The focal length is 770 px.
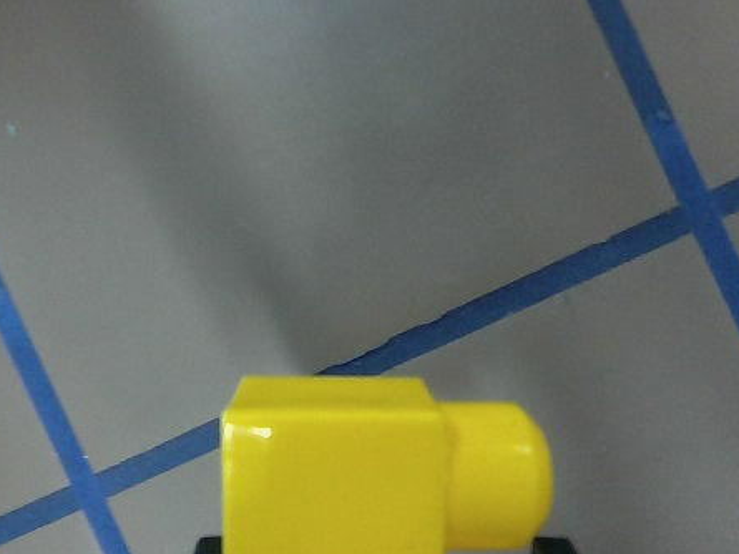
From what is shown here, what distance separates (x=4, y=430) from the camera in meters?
0.285

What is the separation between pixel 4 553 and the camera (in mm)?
286

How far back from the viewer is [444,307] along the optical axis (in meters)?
0.273

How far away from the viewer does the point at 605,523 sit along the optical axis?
27.0cm

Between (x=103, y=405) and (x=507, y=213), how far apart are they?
163 millimetres

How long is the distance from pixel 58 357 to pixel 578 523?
0.198 metres

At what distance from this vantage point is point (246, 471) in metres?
0.144

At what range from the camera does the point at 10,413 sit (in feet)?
0.935

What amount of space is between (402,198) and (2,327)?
0.518ft

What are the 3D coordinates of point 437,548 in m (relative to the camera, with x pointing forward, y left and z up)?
(0.144, -0.013, -0.051)

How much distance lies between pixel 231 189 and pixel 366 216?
5.0cm

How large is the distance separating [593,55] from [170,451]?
206 mm

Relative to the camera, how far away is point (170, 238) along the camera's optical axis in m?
0.280

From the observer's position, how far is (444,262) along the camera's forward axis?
10.73 inches

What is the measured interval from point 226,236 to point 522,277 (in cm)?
10.6

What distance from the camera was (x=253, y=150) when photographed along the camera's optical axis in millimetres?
277

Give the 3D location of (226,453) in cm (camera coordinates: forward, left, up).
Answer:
(14.4, 2.7, -3.4)

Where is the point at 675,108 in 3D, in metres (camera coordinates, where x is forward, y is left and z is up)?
(0.266, -0.103, 0.057)
